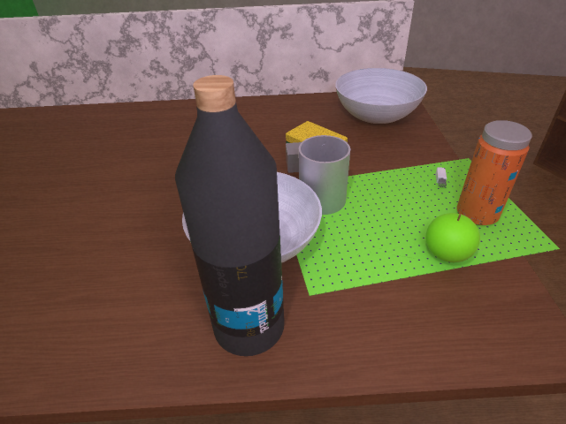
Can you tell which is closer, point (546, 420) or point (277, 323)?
point (277, 323)

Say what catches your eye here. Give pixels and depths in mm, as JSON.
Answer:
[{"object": "jar", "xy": [493, 170], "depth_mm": 558}, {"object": "mug", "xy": [325, 173], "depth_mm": 604}, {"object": "bowl", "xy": [379, 93], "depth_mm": 941}, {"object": "bottle", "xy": [233, 221], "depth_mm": 337}]

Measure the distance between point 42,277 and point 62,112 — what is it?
536mm

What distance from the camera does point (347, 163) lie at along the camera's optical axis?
614 millimetres

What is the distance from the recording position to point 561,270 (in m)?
1.56

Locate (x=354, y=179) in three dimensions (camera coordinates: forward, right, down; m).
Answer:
(0.725, 0.126, -0.057)

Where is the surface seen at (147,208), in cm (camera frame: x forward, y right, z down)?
(68.3, -22.7, -0.5)

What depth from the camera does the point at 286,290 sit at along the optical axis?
21.47 inches

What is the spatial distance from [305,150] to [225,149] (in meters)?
0.35

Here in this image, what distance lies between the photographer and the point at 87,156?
2.660 ft

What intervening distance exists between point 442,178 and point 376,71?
358 millimetres

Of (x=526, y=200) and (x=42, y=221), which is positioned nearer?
(x=42, y=221)

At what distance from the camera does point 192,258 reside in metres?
0.59

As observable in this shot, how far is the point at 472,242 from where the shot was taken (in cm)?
53.3

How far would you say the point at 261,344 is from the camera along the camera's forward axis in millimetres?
465

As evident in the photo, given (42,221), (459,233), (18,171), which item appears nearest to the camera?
(459,233)

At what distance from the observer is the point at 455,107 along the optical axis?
2588mm

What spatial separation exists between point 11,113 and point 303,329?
89.5 centimetres
